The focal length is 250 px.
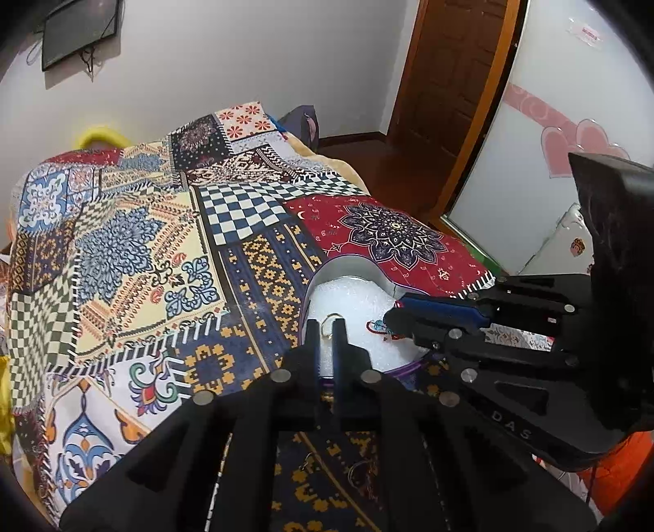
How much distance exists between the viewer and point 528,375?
0.07 meters

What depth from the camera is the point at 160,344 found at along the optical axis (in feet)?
0.52

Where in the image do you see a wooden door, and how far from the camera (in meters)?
[449,82], 1.229 meters

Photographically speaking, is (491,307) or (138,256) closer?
(491,307)

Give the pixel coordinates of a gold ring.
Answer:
(330, 321)

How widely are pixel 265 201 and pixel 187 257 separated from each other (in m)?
0.11

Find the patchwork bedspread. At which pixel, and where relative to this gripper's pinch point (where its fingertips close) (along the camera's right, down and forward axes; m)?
(163, 245), offset (-0.164, -0.054, 0.080)

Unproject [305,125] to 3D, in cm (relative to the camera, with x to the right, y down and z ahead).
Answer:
(-12.0, -74.8, 120.2)

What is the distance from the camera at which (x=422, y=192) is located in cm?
154.9

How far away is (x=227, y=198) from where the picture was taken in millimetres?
271

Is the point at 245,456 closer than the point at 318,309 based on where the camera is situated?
Yes

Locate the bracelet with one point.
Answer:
(377,327)

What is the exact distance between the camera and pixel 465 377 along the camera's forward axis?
8.1cm

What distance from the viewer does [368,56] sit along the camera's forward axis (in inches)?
50.85

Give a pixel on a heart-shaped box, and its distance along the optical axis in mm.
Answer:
(314,282), 184 mm

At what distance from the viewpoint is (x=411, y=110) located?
160.2 centimetres

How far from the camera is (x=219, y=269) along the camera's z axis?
0.21 meters

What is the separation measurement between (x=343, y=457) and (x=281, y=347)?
0.09 m

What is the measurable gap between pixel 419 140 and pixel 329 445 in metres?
2.02

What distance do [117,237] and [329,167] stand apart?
364 millimetres

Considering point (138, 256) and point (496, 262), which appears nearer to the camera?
point (138, 256)

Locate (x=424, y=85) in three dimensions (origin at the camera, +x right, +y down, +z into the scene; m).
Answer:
(0.702, -1.307, 1.402)
